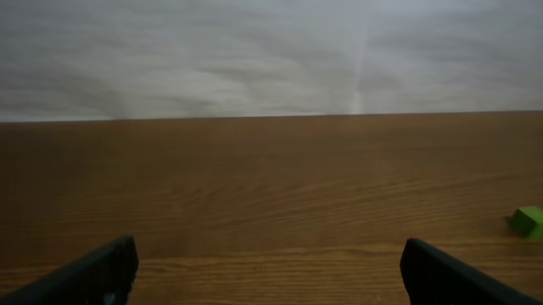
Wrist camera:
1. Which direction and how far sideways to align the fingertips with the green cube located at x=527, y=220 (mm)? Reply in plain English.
It's 301 millimetres right.
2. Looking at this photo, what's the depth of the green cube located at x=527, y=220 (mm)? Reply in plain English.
It's about 327 millimetres away.
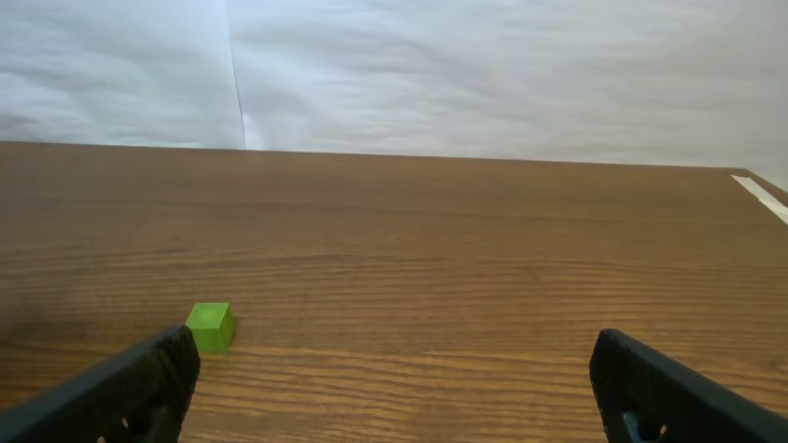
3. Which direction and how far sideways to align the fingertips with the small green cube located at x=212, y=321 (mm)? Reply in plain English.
It's 138 millimetres left.
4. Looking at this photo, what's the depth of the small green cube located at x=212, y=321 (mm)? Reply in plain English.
It's about 301 millimetres away.
